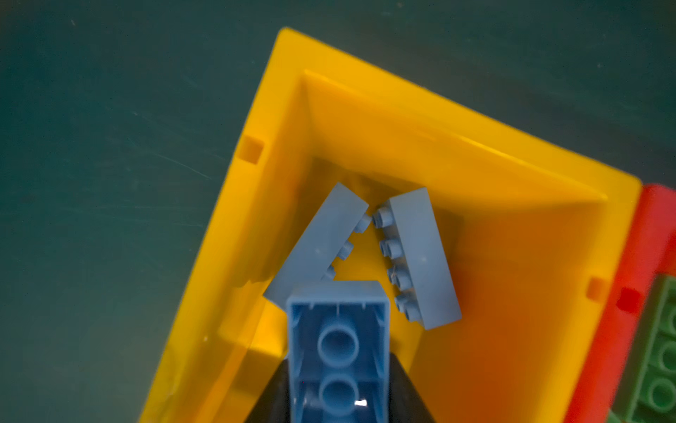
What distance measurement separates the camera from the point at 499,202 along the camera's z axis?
103mm

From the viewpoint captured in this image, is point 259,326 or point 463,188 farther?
point 259,326

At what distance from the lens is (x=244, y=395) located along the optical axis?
145mm

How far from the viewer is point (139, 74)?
147 millimetres

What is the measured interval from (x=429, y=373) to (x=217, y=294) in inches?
4.66

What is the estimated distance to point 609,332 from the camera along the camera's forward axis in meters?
0.073

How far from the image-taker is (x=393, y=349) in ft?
0.485

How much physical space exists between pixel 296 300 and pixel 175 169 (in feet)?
0.423

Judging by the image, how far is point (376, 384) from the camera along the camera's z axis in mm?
75

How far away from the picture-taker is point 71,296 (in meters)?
0.147

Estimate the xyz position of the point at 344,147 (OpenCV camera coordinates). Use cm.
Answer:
(0.5, -3.7, 11.4)

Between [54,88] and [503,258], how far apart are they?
0.268 metres

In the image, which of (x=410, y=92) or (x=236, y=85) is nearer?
(x=410, y=92)

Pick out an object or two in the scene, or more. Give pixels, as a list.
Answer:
- light blue lego [338,330]

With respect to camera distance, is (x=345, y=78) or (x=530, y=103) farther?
(x=530, y=103)

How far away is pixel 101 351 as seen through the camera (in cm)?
14.7

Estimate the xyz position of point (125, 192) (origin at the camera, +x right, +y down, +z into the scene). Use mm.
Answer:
(-129, -22, 147)

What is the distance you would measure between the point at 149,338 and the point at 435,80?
0.237 m
